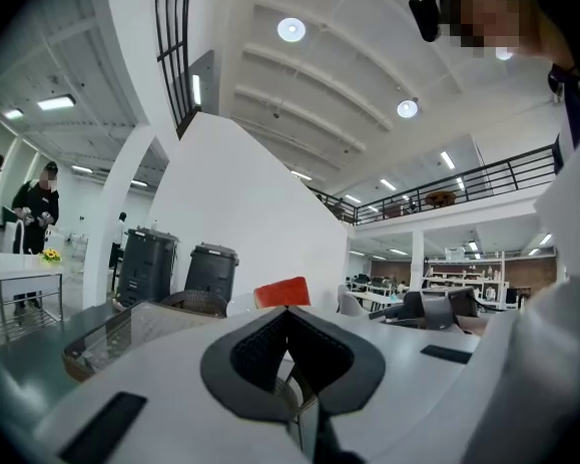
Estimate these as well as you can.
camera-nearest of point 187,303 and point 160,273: point 187,303
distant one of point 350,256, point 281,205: point 350,256
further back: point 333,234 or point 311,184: point 311,184
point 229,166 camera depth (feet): 7.8
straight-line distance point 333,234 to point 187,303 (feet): 9.1
